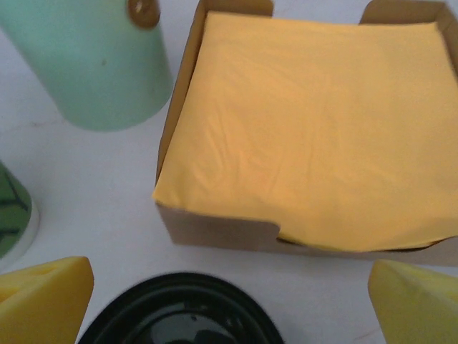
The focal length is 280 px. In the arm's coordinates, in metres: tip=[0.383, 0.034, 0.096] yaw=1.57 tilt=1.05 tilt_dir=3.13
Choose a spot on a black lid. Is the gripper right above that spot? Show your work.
Black lid: pixel (183, 307)
Where the gripper would land: (229, 292)
Offset right in the image ≈ -0.021 m
Offset up in the image ≈ -0.005 m
Image right, in the arm's axes = (cos(yaw), sin(yaw)) = (cos(1.57), sin(1.57)) = (0.001, 1.000)
Image up, in the arm's axes = (-sin(yaw), cos(yaw)) = (-1.000, 0.001)
Move = offset right × image right + offset up × image up = -0.021 × (0.001, 1.000) + (-0.005) × (-1.000, 0.001) = (0.005, -0.021) m
Target = tip + move = (0.383, 0.034) + (0.005, -0.021) = (0.388, 0.013) m
Length of the move = √(0.005² + (-0.021)²) = 0.022 m
Lined up (within 0.02 m)? 0.022 ≥ 0.02, so no
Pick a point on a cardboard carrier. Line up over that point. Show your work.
Cardboard carrier: pixel (188, 228)
Where the gripper would land: (229, 292)
Offset right in the image ≈ -0.022 m
Offset up in the image ≈ 0.034 m
Image right, in the arm's axes = (cos(yaw), sin(yaw)) = (cos(1.57), sin(1.57)) = (0.001, 1.000)
Image up, in the arm's axes = (-sin(yaw), cos(yaw)) = (-1.000, 0.001)
Move = offset right × image right + offset up × image up = -0.022 × (0.001, 1.000) + 0.034 × (-1.000, 0.001) = (-0.034, -0.022) m
Target = tip + move = (0.383, 0.034) + (-0.034, -0.022) = (0.349, 0.012) m
Length of the move = √((-0.034)² + (-0.022)²) = 0.040 m
Lined up before the move (within 0.02 m)? 0.040 ≥ 0.02, so no
